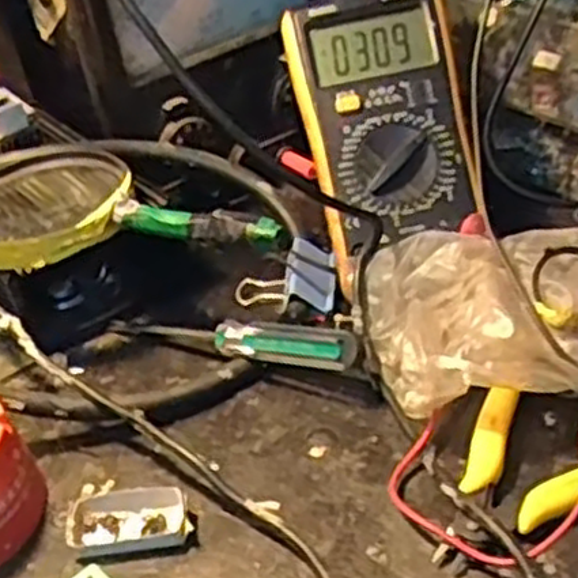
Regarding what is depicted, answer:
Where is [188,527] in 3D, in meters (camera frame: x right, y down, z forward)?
(-0.042, 0.098, 0.374)

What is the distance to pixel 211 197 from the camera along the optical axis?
59.6cm

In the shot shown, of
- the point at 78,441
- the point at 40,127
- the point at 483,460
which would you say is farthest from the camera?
the point at 40,127

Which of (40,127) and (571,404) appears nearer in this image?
(571,404)

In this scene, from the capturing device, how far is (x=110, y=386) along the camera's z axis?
46.8 centimetres

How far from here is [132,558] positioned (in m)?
0.371

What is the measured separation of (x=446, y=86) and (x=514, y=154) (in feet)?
0.315

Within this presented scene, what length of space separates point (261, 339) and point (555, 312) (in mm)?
134

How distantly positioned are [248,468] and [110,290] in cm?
16.8

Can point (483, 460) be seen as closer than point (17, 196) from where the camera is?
Yes

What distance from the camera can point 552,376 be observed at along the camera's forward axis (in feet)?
1.289

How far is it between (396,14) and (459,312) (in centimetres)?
18.1

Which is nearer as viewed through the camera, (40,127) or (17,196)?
(17,196)

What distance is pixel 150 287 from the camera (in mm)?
538

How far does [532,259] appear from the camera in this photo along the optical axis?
1.452 ft

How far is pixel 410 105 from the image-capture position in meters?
0.500

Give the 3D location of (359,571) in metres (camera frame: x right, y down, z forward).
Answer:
(0.027, 0.110, 0.354)

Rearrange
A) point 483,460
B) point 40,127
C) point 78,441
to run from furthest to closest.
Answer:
1. point 40,127
2. point 78,441
3. point 483,460

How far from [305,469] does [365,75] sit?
8.77 inches

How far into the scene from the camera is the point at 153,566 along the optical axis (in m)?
0.368

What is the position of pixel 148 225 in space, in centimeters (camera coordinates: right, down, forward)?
(-7.0, -3.1, 45.6)

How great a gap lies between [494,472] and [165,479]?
14.3cm

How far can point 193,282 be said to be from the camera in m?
0.540
